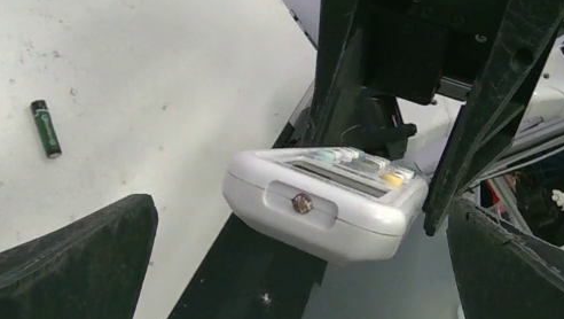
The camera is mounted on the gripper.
From the camera, how far is the spot at pixel (432,201)? In cm, please.
Around 20.1 centimeters.
between the spot at pixel (418,61) and the spot at pixel (357,240) which is further from camera
The spot at pixel (418,61).
How long would a straight line from the spot at pixel (432,201) to the spot at pixel (357,240) be? In cm, please.
Around 9.3 centimeters.
Which is farther out, the spot at pixel (53,255) or the spot at pixel (235,192)?
The spot at pixel (235,192).
